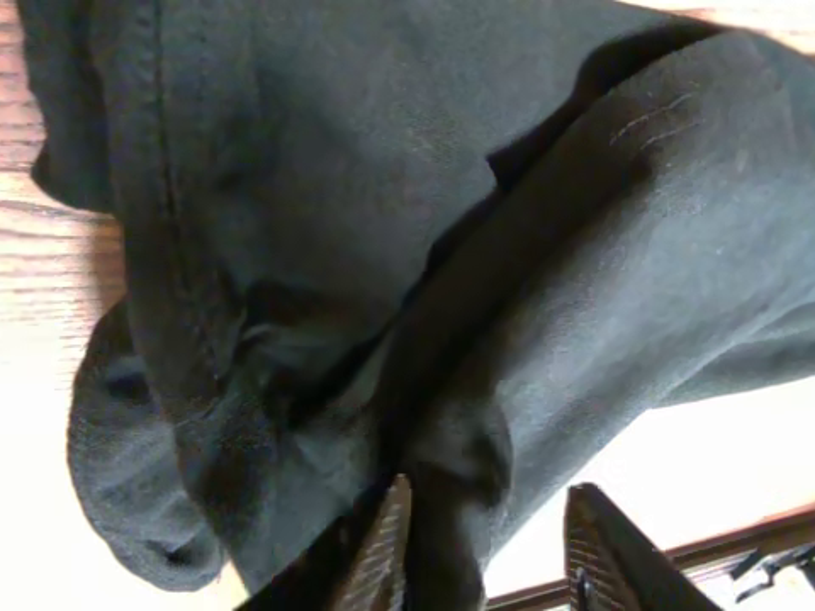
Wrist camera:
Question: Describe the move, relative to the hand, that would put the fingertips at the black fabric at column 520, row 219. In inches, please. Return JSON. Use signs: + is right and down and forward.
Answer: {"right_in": 0.3, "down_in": -1.3, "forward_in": 2.3}

